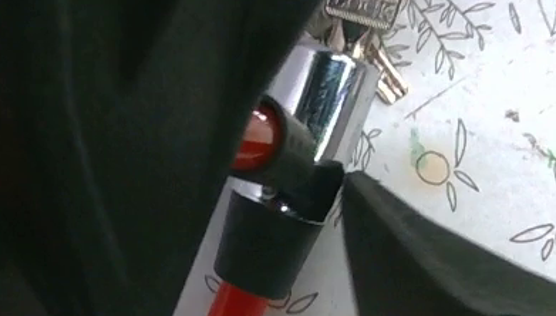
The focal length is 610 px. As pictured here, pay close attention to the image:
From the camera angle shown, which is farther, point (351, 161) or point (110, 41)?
point (351, 161)

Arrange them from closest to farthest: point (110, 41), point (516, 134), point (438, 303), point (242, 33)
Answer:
point (110, 41)
point (242, 33)
point (438, 303)
point (516, 134)

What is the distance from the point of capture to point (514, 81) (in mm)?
154

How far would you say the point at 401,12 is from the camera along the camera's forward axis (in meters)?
0.159

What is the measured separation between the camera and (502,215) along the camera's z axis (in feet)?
0.510

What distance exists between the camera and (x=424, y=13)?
0.158 m

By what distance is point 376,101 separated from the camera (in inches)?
6.32

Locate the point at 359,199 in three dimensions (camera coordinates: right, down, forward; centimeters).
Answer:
(1.7, 0.9, 13.5)

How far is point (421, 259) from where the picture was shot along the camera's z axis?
93mm

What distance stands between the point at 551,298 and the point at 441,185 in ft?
0.266

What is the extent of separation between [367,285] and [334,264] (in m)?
0.034

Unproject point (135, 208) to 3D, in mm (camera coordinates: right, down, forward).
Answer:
(-12, 4, 50)

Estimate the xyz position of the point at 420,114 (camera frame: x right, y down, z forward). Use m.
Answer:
(0.036, -0.011, 0.159)

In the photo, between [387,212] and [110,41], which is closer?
[110,41]

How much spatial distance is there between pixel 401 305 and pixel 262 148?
0.036 m

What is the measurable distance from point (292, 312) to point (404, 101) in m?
0.062

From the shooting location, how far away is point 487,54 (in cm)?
15.5

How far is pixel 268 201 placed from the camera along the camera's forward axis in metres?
0.135

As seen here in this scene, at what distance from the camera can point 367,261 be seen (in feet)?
0.422

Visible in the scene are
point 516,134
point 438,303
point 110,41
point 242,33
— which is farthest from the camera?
point 516,134

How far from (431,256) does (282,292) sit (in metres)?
0.058

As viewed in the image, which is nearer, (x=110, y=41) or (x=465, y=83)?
(x=110, y=41)
